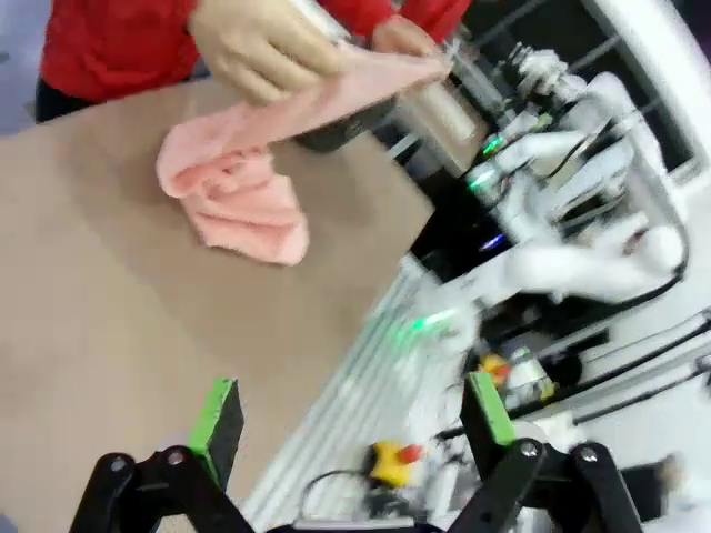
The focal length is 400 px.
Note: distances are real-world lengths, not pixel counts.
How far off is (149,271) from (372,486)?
58.8 cm

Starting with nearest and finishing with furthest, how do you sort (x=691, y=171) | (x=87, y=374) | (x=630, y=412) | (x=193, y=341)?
1. (x=87, y=374)
2. (x=193, y=341)
3. (x=630, y=412)
4. (x=691, y=171)

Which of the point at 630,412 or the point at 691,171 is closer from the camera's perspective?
the point at 630,412

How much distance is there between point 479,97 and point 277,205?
10.961 feet

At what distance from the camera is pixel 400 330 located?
1.035m

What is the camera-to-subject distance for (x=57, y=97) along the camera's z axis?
1.865 feet

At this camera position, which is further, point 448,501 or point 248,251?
point 448,501

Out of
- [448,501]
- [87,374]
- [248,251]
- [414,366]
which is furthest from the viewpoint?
[414,366]

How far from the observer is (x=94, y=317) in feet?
1.401

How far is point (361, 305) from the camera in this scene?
764 millimetres

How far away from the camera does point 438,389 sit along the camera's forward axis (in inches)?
40.45

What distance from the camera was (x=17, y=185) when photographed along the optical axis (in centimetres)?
40.2

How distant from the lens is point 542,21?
3.004 meters

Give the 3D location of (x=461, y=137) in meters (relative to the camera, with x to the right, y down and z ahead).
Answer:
(0.600, -0.763, 2.131)

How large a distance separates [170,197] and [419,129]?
1.504 m

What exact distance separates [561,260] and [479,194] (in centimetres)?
112.8

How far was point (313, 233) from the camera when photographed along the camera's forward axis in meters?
0.768

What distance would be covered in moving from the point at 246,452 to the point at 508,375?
2.945 ft

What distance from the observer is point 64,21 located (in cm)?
44.2

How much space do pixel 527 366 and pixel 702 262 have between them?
2232 millimetres

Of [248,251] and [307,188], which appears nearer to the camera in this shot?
[248,251]

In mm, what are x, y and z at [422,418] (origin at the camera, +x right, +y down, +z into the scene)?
(167, 359, 942)

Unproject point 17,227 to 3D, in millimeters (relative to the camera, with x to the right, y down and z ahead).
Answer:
(-436, -59, 387)
